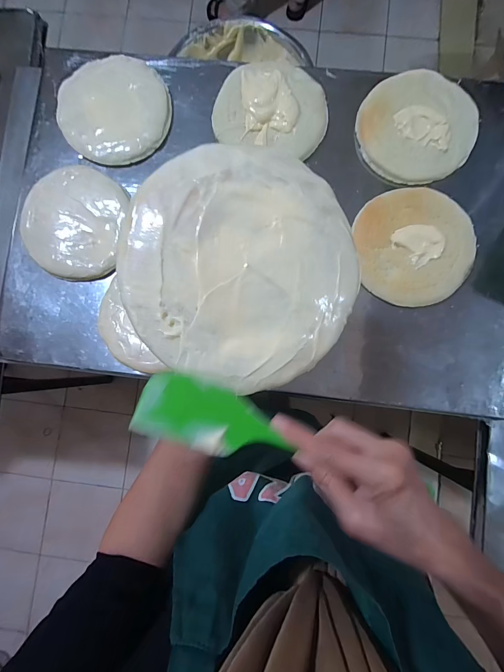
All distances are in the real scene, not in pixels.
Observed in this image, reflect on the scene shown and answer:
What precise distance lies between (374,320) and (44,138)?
69.2cm

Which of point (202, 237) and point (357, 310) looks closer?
point (202, 237)

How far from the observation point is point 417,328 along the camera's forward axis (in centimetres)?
52.8

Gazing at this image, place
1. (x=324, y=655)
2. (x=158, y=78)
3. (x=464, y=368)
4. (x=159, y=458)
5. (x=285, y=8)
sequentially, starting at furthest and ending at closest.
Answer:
1. (x=285, y=8)
2. (x=158, y=78)
3. (x=464, y=368)
4. (x=159, y=458)
5. (x=324, y=655)

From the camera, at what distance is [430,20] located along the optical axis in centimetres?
140.7

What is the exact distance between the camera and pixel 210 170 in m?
0.250

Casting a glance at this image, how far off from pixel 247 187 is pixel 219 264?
0.224 feet

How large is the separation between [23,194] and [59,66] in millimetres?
262

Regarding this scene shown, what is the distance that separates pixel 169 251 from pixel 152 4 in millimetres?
1916

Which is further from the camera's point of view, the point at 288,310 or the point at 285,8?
the point at 285,8

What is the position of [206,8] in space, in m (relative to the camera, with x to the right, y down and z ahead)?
(-0.204, -1.486, 1.413)

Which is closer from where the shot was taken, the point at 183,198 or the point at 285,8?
the point at 183,198

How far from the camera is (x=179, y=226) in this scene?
0.793 ft

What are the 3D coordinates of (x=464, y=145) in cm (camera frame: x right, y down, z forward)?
(36.5, -32.9, 53.8)

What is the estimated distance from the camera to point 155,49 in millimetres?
1458

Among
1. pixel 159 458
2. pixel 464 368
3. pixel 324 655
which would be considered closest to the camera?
pixel 324 655

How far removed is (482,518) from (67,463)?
1.489 m

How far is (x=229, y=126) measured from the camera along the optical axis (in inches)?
22.43

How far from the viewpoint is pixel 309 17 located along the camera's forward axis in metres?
1.412

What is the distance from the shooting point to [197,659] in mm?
163

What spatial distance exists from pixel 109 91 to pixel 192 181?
48.5 centimetres

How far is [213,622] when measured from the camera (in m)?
0.179

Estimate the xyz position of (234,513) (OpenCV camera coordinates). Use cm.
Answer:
(-1.5, 15.5, 27.1)
